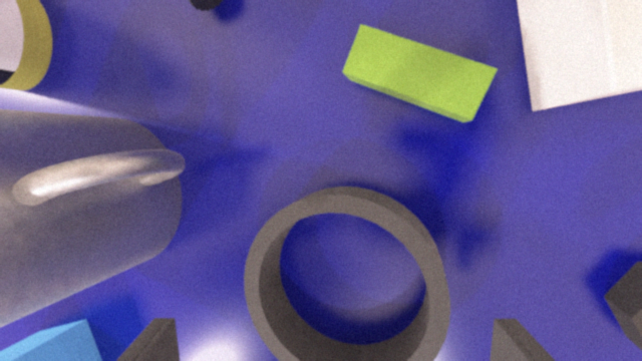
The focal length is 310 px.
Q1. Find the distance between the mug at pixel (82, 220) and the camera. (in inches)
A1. 4.9 in.

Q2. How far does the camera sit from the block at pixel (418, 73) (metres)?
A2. 0.117 m.

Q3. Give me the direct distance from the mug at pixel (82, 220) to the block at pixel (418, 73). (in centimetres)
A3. 14.6 cm.

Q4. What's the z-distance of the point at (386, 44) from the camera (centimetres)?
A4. 11.9 cm.

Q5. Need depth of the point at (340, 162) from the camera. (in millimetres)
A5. 150 mm.

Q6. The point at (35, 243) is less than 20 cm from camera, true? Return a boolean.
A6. True

